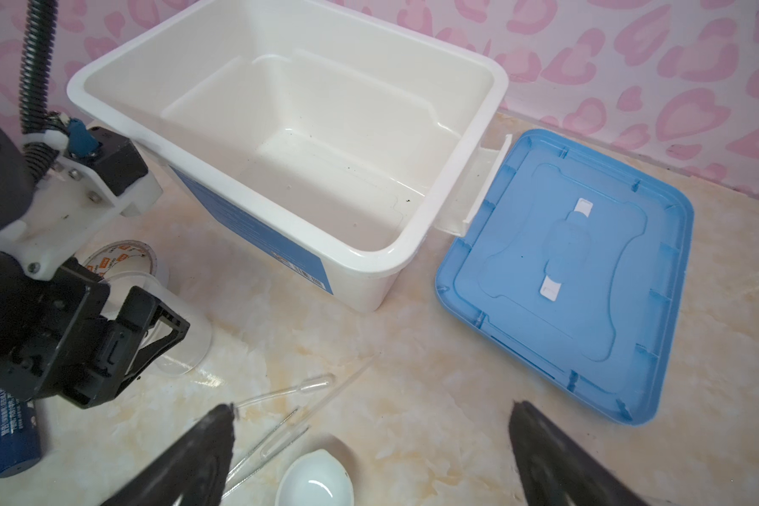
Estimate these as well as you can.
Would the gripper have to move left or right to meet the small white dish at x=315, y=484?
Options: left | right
left
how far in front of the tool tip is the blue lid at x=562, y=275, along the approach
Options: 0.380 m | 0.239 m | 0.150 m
0.239 m
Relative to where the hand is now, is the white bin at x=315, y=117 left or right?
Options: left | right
left
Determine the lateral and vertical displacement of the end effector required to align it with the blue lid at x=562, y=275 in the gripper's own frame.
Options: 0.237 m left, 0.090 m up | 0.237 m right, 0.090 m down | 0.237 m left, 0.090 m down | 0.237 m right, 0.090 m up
0.237 m right, 0.090 m down
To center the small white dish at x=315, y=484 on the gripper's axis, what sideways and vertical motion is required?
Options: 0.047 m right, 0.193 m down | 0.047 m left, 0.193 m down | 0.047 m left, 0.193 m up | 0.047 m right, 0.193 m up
0.047 m left, 0.193 m down
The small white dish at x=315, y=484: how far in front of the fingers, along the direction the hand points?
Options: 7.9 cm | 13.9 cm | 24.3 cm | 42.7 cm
7.9 cm
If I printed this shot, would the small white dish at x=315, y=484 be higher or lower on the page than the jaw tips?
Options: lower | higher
lower
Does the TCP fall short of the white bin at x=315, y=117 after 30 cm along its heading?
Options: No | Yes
Yes
